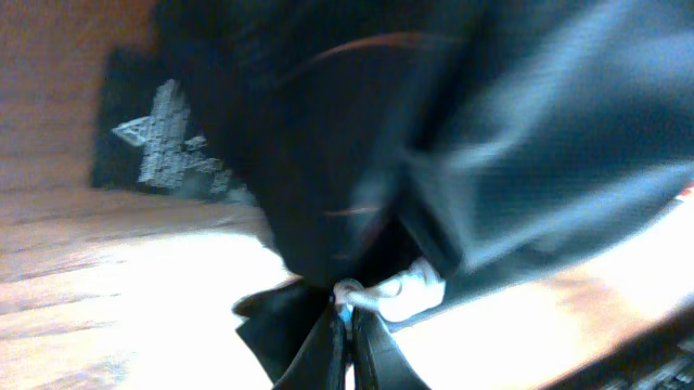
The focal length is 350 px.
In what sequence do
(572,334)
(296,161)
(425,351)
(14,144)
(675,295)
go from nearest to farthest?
(14,144) → (296,161) → (425,351) → (572,334) → (675,295)

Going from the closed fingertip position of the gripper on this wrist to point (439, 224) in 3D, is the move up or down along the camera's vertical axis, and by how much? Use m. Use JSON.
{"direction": "up", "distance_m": 0.024}

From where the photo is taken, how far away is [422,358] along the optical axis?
179mm

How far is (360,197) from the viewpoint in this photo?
100mm

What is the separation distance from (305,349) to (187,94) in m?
0.057

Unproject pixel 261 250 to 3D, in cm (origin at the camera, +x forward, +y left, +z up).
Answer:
(10.3, 2.6, -1.6)

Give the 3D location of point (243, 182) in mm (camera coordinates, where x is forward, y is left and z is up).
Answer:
(90, 27, 3)

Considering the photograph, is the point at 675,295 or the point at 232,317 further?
the point at 675,295

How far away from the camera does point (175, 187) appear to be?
8.2 cm

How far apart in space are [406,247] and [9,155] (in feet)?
0.325

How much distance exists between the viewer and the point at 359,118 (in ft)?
0.297

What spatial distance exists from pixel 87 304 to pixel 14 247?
0.071ft

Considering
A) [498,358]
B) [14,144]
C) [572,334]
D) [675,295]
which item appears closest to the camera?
[14,144]

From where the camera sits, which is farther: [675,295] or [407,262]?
[675,295]

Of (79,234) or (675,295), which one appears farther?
(675,295)

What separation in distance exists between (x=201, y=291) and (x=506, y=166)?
10.6 centimetres

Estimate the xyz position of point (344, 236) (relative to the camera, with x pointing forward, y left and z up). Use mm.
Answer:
(101, 1, -12)

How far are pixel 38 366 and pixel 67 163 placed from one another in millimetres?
59

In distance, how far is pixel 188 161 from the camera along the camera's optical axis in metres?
0.081

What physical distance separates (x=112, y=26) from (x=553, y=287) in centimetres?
23.2

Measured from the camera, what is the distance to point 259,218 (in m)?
0.097

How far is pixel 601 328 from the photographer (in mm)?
289

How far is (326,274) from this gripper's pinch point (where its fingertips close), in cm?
1.5

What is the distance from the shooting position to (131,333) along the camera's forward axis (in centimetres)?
9.7

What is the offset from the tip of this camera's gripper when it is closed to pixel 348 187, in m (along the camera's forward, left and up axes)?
(0.002, -0.001, 0.036)

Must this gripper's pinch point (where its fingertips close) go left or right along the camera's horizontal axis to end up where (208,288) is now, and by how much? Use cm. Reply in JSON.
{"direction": "left", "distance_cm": 3.9}

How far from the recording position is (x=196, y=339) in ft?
0.355
